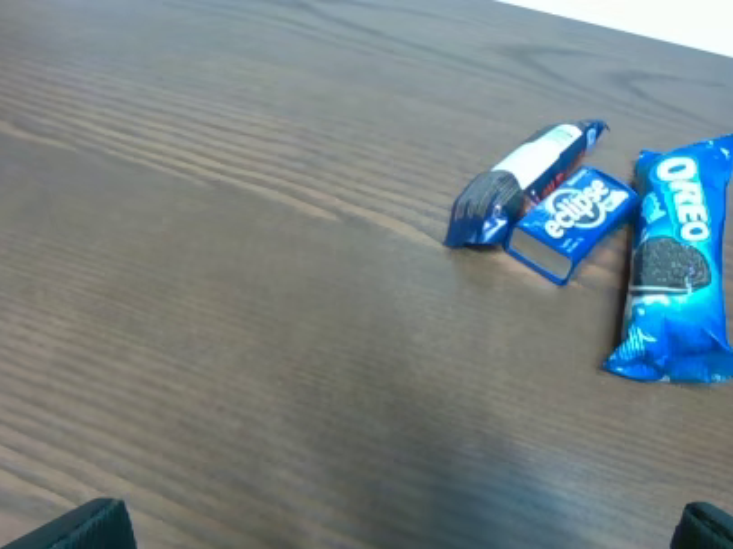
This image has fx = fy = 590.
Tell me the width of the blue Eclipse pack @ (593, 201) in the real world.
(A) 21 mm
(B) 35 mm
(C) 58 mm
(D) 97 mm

(B) 35 mm

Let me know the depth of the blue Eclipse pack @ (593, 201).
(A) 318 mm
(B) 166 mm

(A) 318 mm

